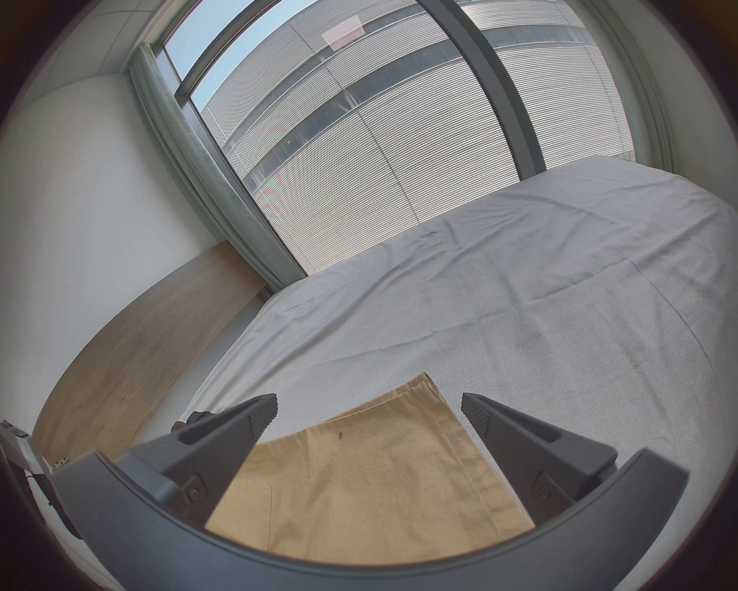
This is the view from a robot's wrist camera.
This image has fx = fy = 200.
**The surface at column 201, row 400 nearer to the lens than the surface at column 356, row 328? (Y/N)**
N.

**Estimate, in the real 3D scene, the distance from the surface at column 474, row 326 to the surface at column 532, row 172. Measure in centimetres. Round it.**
My estimate is 89 cm.

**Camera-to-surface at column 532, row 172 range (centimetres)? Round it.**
63 cm, roughly.

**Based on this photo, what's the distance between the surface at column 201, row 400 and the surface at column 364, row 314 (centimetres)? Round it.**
Somewhere around 69 cm.

